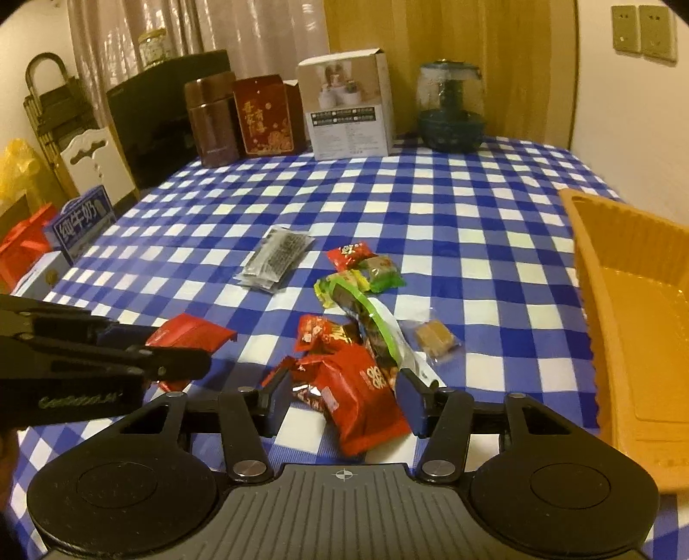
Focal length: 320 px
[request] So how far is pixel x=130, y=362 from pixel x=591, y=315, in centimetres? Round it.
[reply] 29
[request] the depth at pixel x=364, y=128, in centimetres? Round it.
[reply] 48
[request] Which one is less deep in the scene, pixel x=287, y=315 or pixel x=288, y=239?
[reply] pixel x=287, y=315
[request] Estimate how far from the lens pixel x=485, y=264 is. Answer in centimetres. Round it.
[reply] 28
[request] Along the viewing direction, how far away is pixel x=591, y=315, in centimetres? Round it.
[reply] 19
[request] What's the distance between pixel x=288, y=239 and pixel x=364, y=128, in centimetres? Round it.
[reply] 29
